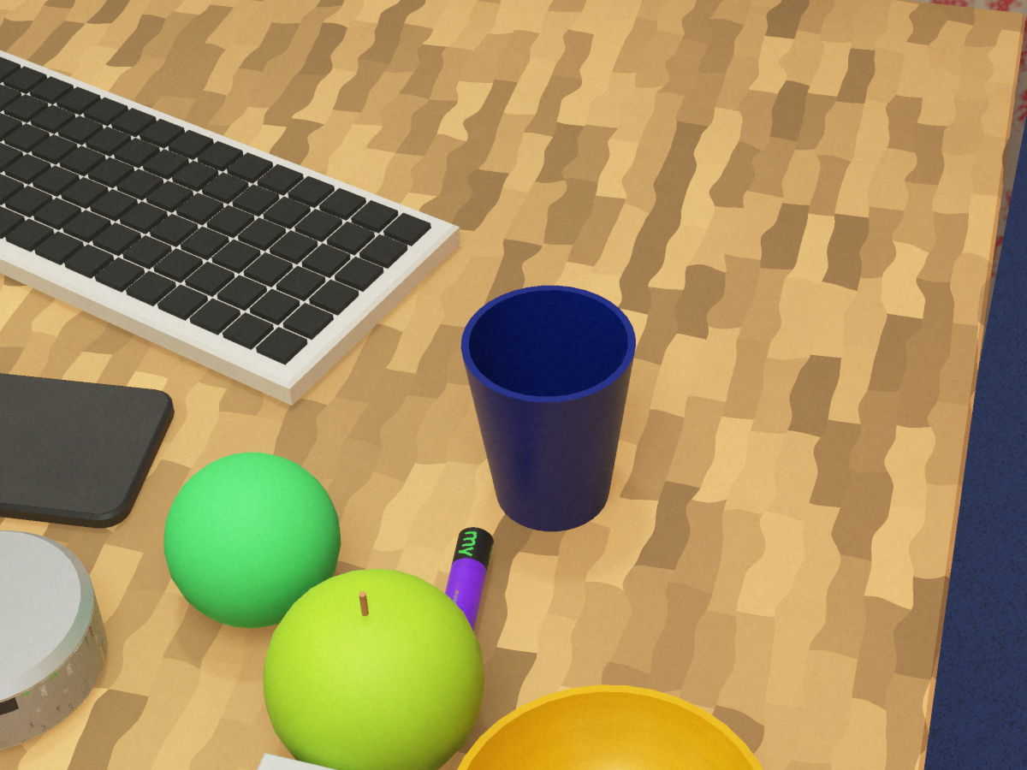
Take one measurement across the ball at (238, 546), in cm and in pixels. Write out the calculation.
Physical size ≈ 6.5 cm
Endpoints: (183, 596), (316, 478)
Size in the image = √((316 - 183)² + (596 - 478)²) = 178 px
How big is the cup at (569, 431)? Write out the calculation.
Physical size ≈ 9.7 cm
Endpoints: (534, 287), (591, 520)
Size in the image = √((591 - 534)² + (520 - 287)²) = 240 px
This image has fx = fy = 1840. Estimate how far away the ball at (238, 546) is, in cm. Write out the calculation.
Distance from the camera = focal length · physical size / size in the image = 1840 · 6.5 / 178 = 67.2 cm
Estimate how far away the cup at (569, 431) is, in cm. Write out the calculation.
Distance from the camera = focal length · physical size / size in the image = 1840 · 9.7 / 240 = 74.4 cm
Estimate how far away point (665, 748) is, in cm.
64.6
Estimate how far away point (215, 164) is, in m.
0.904
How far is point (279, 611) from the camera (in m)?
0.682
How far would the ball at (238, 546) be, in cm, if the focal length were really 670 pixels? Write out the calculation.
Distance from the camera = focal length · physical size / size in the image = 670 · 6.5 / 178 = 24.5 cm
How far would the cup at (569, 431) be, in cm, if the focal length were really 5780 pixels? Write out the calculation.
Distance from the camera = focal length · physical size / size in the image = 5780 · 9.7 / 240 = 233.6 cm
